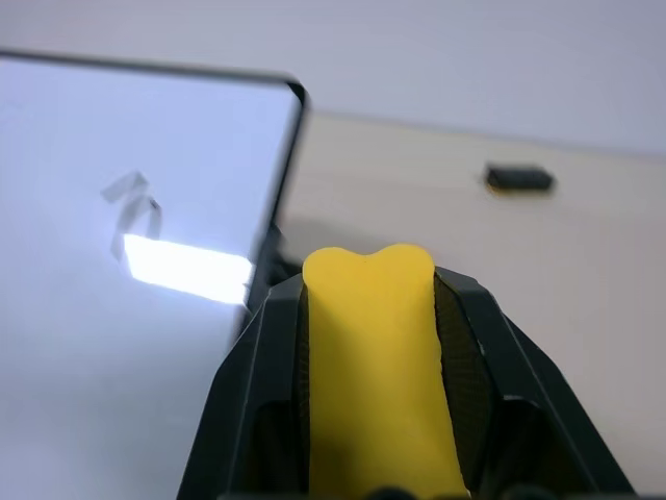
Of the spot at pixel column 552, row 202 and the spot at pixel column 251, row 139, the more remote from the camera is the spot at pixel column 552, row 202.
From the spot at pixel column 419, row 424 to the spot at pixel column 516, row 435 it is 2.1 cm.
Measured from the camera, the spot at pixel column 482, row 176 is 44.4 cm away.
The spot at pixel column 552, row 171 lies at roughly 46.6 cm from the camera.
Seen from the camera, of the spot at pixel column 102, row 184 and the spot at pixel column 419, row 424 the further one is the spot at pixel column 102, row 184.
